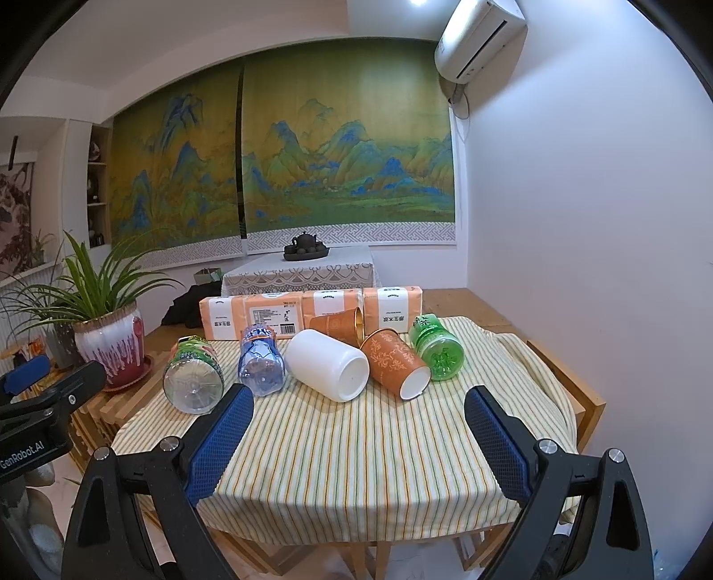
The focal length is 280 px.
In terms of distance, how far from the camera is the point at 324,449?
262mm

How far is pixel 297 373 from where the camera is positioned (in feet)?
1.149

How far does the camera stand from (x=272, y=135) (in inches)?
61.10

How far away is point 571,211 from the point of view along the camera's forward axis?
727mm

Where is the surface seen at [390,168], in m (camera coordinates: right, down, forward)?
(0.210, -0.929, 1.646)

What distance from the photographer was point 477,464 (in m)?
0.223

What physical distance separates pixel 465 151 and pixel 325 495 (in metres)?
2.017

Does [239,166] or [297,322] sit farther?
[239,166]

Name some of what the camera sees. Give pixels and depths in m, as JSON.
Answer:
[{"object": "green bottle", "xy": [436, 347], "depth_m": 0.355}, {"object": "green-and-red-labelled bottle", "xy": [192, 372], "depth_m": 0.288}, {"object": "orange patterned cup", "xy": [394, 362], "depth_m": 0.331}, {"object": "white cup", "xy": [327, 365], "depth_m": 0.315}, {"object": "blue-labelled bottle", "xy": [260, 361], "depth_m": 0.332}, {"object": "striped worktop", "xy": [356, 455], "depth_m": 0.254}]

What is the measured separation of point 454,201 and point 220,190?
164.8 cm

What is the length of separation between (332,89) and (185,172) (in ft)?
4.050

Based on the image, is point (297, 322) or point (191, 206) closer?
point (297, 322)

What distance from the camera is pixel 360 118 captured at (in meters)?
1.525

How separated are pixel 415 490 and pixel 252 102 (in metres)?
2.200

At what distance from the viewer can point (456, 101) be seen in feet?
4.620

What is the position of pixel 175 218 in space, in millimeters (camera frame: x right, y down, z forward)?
(-1414, -701, 1705)

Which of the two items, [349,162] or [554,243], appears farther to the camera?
[349,162]

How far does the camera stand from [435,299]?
169.0 cm
